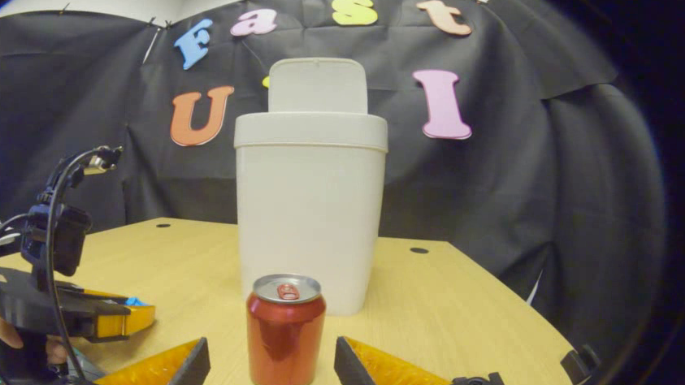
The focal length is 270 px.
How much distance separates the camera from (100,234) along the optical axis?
56.8 centimetres

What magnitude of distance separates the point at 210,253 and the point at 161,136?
76.0 cm

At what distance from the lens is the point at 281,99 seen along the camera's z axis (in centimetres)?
48.4

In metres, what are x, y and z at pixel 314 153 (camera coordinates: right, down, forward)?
(-0.033, -0.054, 0.309)

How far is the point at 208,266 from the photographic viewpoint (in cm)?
45.7

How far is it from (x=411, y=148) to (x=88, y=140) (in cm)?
123.6

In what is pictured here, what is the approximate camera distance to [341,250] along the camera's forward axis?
0.321 metres

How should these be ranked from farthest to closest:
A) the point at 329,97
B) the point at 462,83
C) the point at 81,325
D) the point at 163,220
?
the point at 163,220
the point at 462,83
the point at 329,97
the point at 81,325

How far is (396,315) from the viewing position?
0.342 meters

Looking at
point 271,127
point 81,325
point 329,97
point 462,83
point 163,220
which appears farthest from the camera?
point 163,220

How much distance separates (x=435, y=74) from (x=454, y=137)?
27.7cm

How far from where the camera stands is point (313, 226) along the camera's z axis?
0.317 metres

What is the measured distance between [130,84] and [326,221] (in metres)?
1.227

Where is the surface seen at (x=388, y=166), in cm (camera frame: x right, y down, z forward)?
(15.0, -9.9, 83.1)

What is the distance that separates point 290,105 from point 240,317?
44.2cm

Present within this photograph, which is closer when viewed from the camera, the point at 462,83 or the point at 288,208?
the point at 288,208

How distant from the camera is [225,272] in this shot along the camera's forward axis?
44.0cm

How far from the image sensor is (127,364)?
0.435 feet

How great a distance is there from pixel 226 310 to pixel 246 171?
0.225 metres

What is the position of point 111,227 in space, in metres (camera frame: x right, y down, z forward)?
(-0.989, 0.131, 0.779)

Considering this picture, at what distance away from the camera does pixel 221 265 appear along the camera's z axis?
47.5 cm

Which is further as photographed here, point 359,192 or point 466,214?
point 466,214

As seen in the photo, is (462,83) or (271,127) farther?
(462,83)
